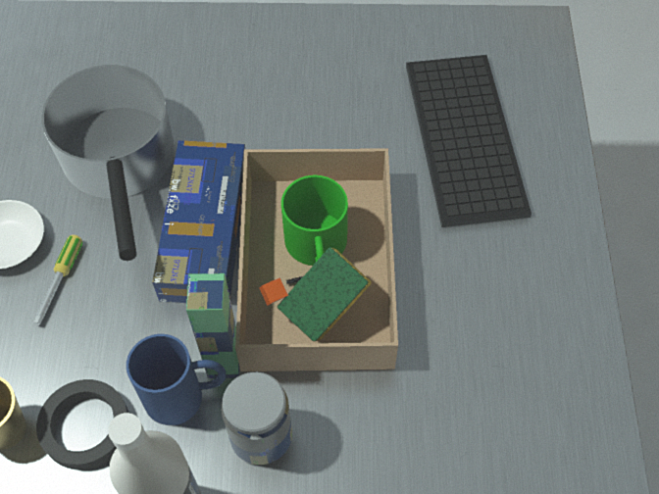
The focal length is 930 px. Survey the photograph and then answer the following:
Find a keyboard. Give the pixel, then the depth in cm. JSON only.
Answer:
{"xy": [466, 141], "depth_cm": 137.1}

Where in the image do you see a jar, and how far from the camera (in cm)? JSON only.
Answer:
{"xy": [257, 418], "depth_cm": 105.0}

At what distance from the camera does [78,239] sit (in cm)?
128.9

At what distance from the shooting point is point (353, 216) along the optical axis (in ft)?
4.342

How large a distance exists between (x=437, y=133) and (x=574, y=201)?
0.224 m

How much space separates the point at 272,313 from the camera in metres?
1.247

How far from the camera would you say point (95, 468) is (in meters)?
1.147

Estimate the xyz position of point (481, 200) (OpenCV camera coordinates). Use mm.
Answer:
(216, -67, 1319)

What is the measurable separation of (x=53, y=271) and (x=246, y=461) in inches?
15.22

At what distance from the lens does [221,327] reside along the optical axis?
3.518 ft

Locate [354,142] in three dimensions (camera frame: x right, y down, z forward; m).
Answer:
(0.038, -0.157, 1.393)

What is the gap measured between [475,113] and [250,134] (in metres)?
0.341

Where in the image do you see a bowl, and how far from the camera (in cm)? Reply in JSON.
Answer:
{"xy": [2, 234], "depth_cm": 131.1}

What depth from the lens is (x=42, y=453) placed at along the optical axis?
1157 mm

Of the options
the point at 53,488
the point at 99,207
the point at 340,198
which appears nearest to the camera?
the point at 53,488

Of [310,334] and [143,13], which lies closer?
[310,334]

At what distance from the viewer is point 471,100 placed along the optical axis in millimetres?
1414

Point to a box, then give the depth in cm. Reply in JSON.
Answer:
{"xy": [213, 321], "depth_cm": 105.8}

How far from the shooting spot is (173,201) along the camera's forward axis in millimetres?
1274

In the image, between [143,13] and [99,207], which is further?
[143,13]

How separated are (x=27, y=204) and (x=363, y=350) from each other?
523 millimetres
